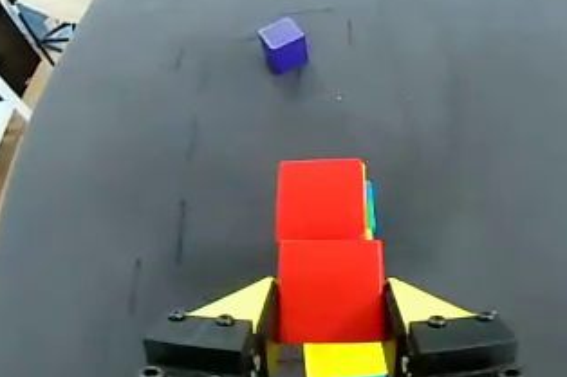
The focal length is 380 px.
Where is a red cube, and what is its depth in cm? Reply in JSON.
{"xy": [331, 280], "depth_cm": 10.6}
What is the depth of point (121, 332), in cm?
20.9
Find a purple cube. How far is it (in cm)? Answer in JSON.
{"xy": [282, 40], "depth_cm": 29.7}
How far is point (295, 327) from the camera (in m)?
0.102
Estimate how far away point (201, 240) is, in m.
0.245
